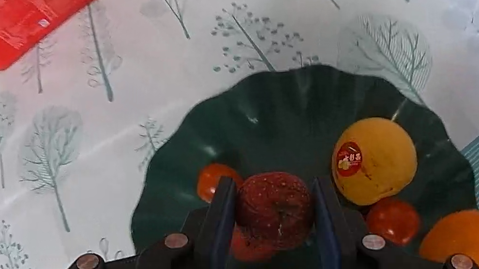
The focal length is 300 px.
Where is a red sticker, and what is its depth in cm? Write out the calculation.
Location: (348, 157)
Endpoints: (349, 141), (349, 176)
Apparent span = 176 - 141 = 35 px
Actual span: about 2.0 cm
Distance from the camera = focal length * actual span / apparent span = 300 * 2.0 / 35 = 17.1 cm
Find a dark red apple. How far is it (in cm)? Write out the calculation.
Location: (275, 209)
Endpoints: (239, 191), (312, 223)
Apparent span = sqrt((312 - 239)^2 + (223 - 191)^2) = 80 px
Actual span: about 3.0 cm
Distance from the camera = focal length * actual span / apparent span = 300 * 3.0 / 80 = 11.2 cm
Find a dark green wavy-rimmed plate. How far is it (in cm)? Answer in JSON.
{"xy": [277, 120], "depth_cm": 21.3}
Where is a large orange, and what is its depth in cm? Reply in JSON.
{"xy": [471, 233], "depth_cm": 9.7}
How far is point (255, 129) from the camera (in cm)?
21.1
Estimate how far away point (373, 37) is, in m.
0.249
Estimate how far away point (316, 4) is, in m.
0.266
